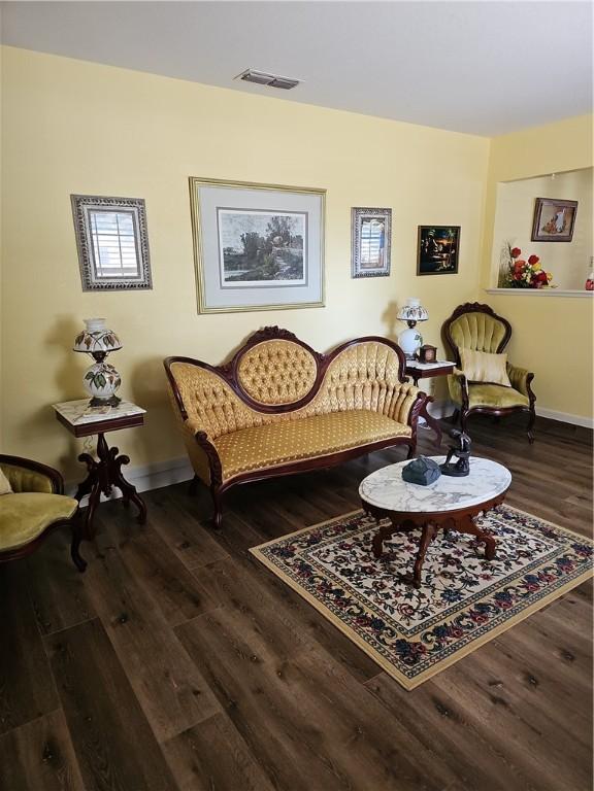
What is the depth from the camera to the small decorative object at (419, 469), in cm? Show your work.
Edge pixels: (401, 471), (441, 471)
Physical size parallel to the image plane ~ 21.5 cm
Size in the image = 441 - 401 = 40 px
Focal length ~ 510 px
Depth = focal length * physical size / size in the image = 510 * 21.5 / 40 = 274.1 cm
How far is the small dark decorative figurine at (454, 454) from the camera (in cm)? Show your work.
Edge pixels: (464, 432), (452, 477)
Physical size parallel to the image plane ~ 26.1 cm
Size in the image = sqrt((464 - 452)**2 + (477 - 432)**2) = 47 px
Depth = focal length * physical size / size in the image = 510 * 26.1 / 47 = 283.2 cm
